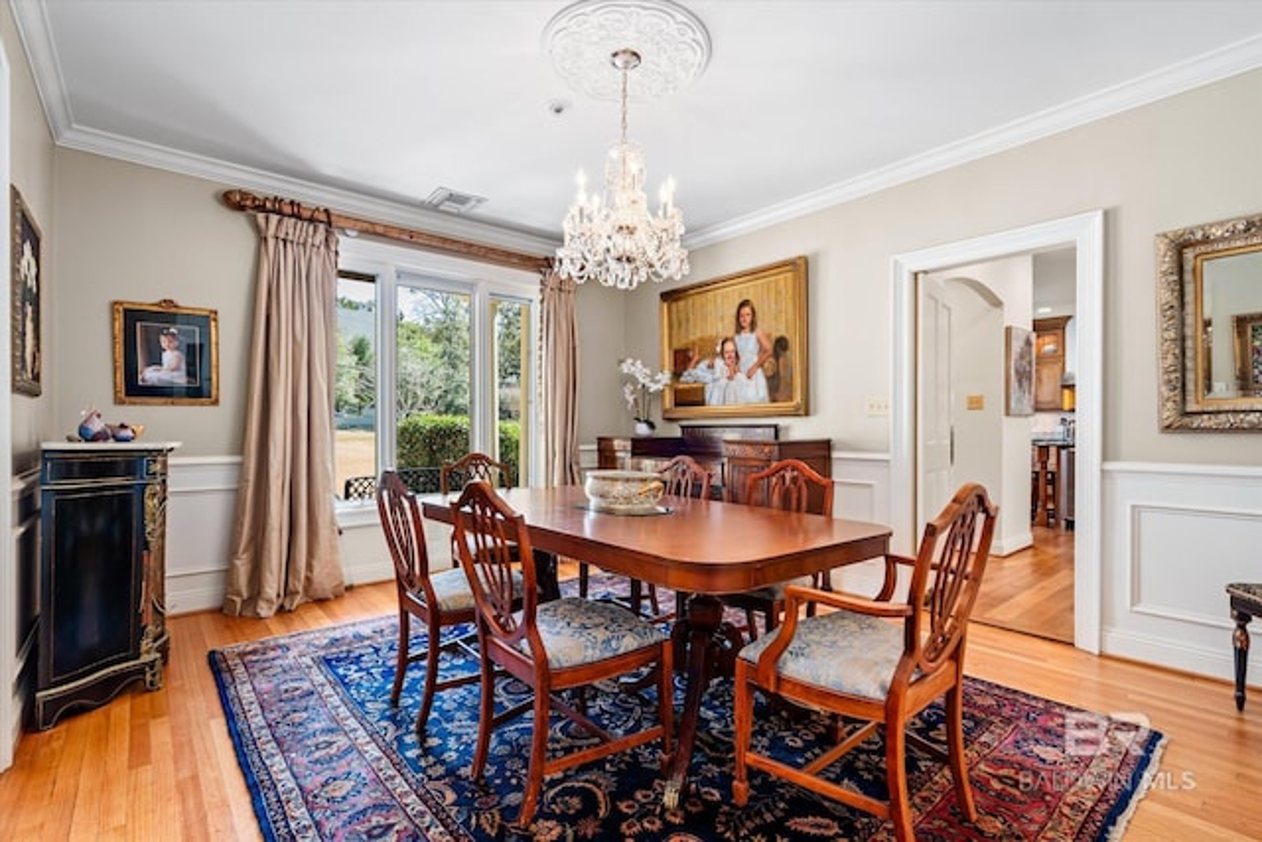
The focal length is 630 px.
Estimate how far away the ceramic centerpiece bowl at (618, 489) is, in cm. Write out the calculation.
Edges: (584, 491), (664, 491)
Real size ≈ 32.0 cm
Apparent size = 664 - 584 = 80 px
Depth = focal length * real size / apparent size = 630 * 32.0 / 80 = 252.0 cm
